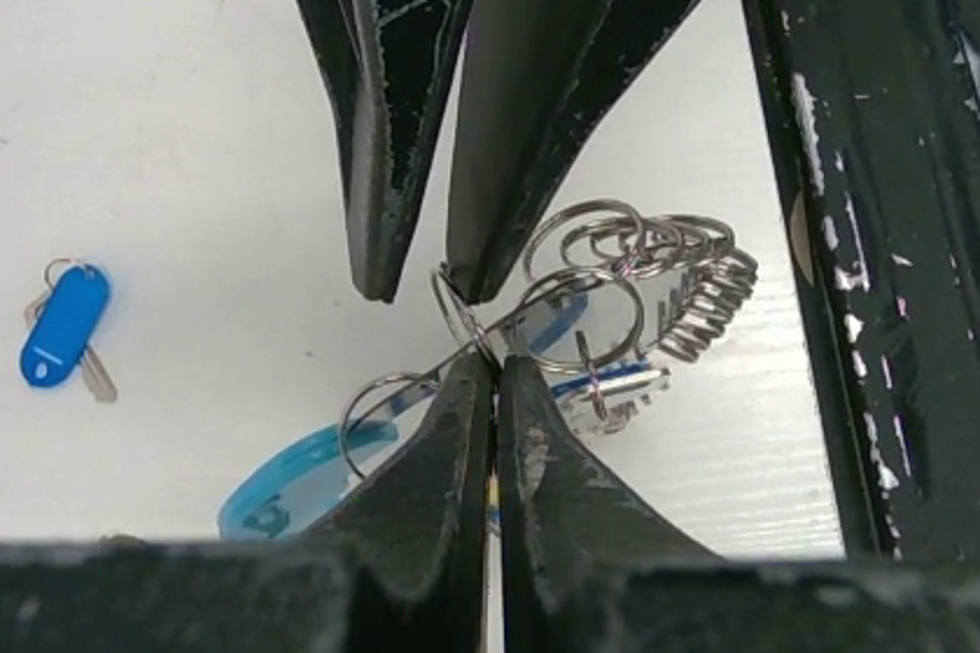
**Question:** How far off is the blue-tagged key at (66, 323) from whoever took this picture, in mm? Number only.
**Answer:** 334

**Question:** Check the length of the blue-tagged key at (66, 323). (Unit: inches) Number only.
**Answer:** 1.9

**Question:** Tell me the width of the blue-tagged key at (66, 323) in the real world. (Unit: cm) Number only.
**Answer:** 2.2

